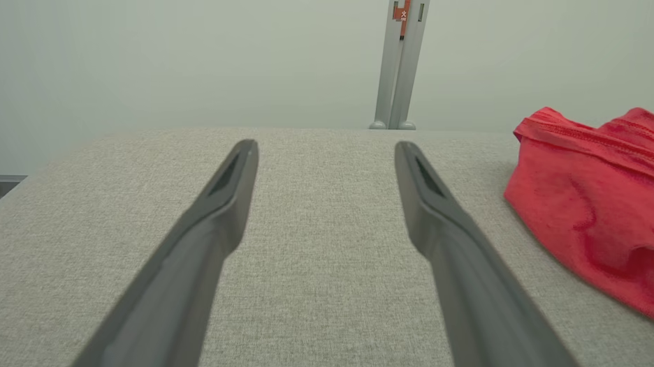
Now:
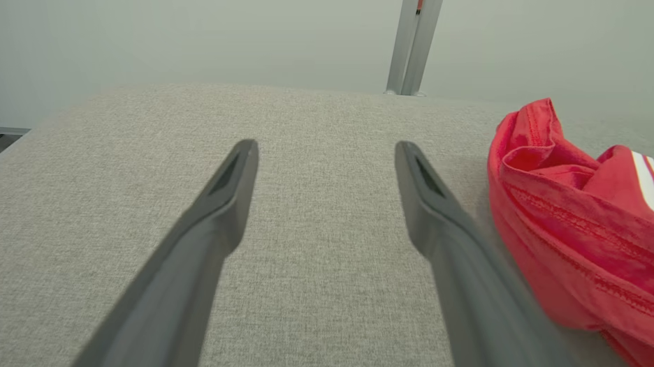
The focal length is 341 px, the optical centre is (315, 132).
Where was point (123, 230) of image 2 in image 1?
[108, 294]
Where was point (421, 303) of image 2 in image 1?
[411, 357]
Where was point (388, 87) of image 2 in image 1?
[376, 118]
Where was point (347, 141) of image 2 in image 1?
[334, 184]
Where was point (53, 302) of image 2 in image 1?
out of view
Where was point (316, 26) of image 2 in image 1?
[302, 63]
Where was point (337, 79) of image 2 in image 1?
[326, 113]
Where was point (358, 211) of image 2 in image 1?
[346, 260]
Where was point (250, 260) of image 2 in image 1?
[237, 321]
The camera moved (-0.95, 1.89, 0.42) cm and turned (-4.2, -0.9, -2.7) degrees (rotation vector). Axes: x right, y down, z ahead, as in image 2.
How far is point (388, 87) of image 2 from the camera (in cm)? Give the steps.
In image 1: (376, 118)
Lens distortion: small
Without the rotation = (376, 118) rotated by (4.2, 0.9, 2.7) degrees = (383, 96)
Disparity in y = 96 - 87 = 9 px, too small to triangulate
Estimated depth ≈ 76.8 cm
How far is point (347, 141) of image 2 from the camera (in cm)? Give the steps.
In image 1: (334, 184)
Lens distortion: small
Without the rotation = (334, 184) rotated by (4.2, 0.9, 2.7) degrees = (337, 160)
Disparity in y = 160 - 141 = 19 px
Pixels from centre = 160 - 132 = 28 px
Depth = (focal length · move down - pixels from centre · move ahead) / disparity = (341 · 1.89 - 28 · 0.42) / 19 = (644.49 - 11.76) / 19 = 632.73 / 19 = 33.3 cm
